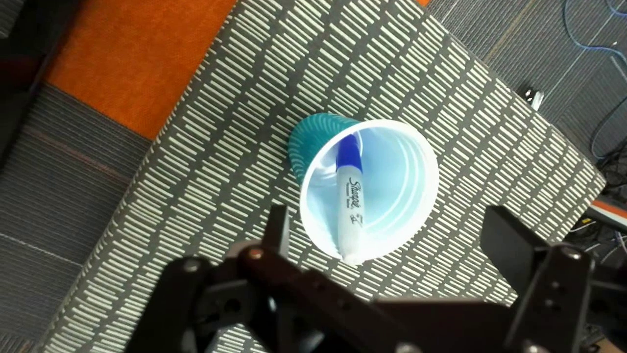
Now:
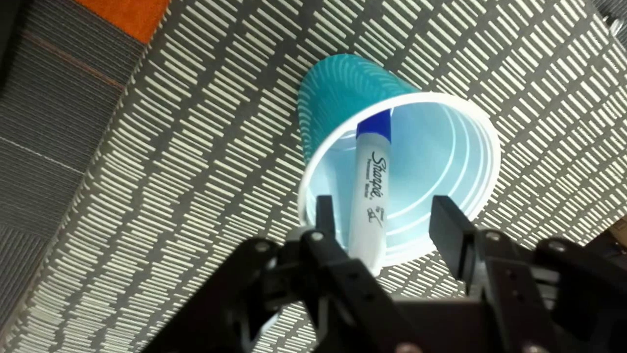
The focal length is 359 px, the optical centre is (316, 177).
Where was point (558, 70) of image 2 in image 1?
[480, 119]
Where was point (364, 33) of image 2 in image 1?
[334, 97]
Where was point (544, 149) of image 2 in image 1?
[485, 181]
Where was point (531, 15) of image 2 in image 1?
[452, 81]
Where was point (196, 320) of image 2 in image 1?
on the gripper
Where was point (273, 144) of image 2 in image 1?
[269, 187]
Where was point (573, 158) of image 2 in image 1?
[509, 187]
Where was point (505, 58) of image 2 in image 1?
[440, 111]
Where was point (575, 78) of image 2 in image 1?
[494, 124]
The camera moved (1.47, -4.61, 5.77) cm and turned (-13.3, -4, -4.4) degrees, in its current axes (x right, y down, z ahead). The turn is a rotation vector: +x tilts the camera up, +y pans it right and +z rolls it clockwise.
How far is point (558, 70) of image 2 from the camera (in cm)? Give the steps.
Same point in image 1: (480, 119)
Lens distortion: small
Without the rotation = (480, 119) rotated by (13.3, 4, 4.4) degrees = (531, 40)
Disparity in y = 40 - 70 = -30 px
Pixels from centre = 40 - 177 = -137 px
Depth = (focal length * move down - pixels from centre * move ahead) / disparity = (359 * (-4.61) - (-137) * 5.77) / (-30) = (-1654.99 - (-790.49)) / (-30) = -864.5 / (-30) = 28.8 cm
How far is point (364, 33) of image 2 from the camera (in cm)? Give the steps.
Same point in image 1: (334, 97)
Lens distortion: small
Without the rotation = (334, 97) rotated by (13.3, 4, 4.4) degrees = (372, 5)
Disparity in y = 5 - 33 = -28 px
Pixels from centre = 5 - 177 = -172 px
Depth = (focal length * move down - pixels from centre * move ahead) / disparity = (359 * (-4.61) - (-172) * 5.77) / (-28) = (-1654.99 - (-992.44)) / (-28) = -662.55 / (-28) = 23.7 cm
